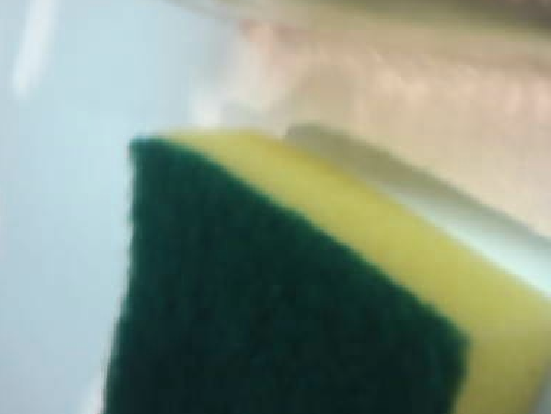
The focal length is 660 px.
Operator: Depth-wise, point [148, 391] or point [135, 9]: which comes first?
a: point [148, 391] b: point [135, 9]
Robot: a: point [148, 391]
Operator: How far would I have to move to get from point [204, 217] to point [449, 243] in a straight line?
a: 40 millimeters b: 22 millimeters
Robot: a: 40 millimeters
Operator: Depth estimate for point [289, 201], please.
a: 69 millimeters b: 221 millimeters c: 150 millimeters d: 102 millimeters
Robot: d: 102 millimeters
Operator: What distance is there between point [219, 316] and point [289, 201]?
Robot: 22 millimeters
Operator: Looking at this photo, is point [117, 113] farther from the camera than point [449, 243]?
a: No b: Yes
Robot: b: Yes
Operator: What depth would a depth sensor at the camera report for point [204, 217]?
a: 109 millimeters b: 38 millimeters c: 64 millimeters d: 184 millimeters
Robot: a: 109 millimeters
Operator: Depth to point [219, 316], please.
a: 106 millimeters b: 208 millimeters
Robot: a: 106 millimeters
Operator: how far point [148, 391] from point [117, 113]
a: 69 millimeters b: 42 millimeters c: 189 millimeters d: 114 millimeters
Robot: a: 69 millimeters
